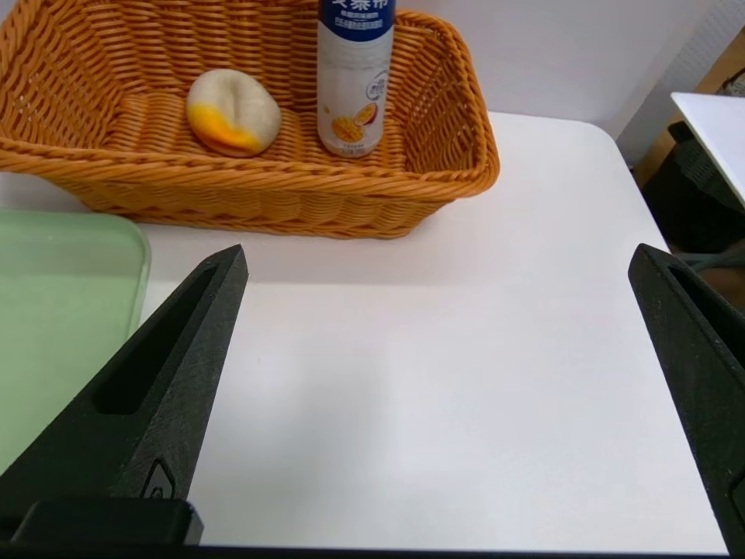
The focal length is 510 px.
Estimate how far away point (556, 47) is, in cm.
44.0
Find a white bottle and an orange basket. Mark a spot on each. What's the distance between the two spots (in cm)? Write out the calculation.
White bottle: pixel (338, 103), depth ≈ 34.9 cm
Orange basket: pixel (69, 109), depth ≈ 33.1 cm
Offset across the image ≈ 17.7 cm
Depth offset = 34.9 - 33.1 = 1.8 cm
Straight-line distance = sqrt(offset across the image^2 + depth offset^2) = sqrt(17.7^2 + 1.8^2) = 17.8 cm
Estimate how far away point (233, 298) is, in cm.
12.0
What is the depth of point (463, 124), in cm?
34.2
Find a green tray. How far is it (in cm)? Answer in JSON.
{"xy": [21, 282], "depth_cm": 29.7}
